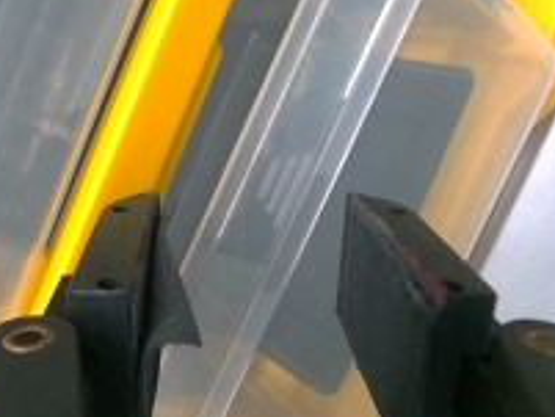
Prompt: Point (258, 274) — depth? (Unit: inches) A rough figure will do.
Response: 4

Prompt: Give me the range from the camera to point (56, 225). (Unit: inches) A rough figure will do.
Response: 4

Prompt: How far is point (526, 263) to point (343, 6)? (Unit: inches) A rough figure will do.
Response: 4

Prompt: How much larger is the depth of point (103, 211) than that of point (125, 390)? (Unit: inches) A rough figure will do.
Response: 1

Prompt: checking depth order, point (526, 263) or point (260, 283) nearer the camera?
Response: point (260, 283)

